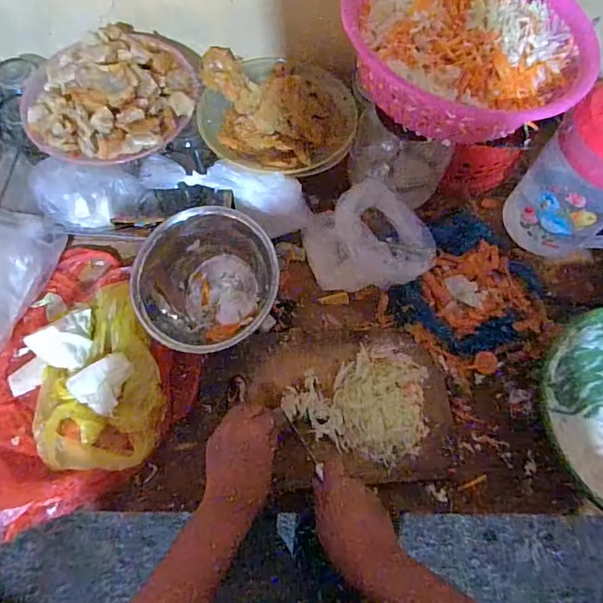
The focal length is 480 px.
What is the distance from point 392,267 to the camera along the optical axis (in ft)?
2.105

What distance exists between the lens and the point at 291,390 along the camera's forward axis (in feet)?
1.966

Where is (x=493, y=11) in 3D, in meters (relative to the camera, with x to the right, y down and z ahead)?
(0.196, -0.296, 0.460)

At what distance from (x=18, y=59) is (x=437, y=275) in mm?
718

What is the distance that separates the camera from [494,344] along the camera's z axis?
2.081 feet

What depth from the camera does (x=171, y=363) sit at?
596 millimetres

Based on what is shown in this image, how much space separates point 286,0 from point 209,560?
0.665 meters

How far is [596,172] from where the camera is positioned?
1.662 ft

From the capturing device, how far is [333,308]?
655 millimetres

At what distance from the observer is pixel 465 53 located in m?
0.443

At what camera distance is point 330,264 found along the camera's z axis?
0.666m

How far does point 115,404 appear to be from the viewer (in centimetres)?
56.1

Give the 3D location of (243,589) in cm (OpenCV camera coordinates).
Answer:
(-5.7, 27.8, 50.1)

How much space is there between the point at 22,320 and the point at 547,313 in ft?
2.250

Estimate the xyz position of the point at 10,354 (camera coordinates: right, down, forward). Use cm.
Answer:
(-36.5, 6.3, 61.3)

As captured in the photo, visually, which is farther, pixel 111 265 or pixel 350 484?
pixel 111 265

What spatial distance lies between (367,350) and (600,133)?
0.358 metres

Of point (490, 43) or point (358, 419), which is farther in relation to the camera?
point (358, 419)

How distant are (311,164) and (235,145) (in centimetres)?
11.4

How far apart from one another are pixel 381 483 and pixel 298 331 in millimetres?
204

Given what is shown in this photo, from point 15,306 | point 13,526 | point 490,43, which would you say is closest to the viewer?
point 490,43

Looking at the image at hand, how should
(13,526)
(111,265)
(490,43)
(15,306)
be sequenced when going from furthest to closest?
1. (111,265)
2. (15,306)
3. (13,526)
4. (490,43)

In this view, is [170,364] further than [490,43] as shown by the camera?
Yes
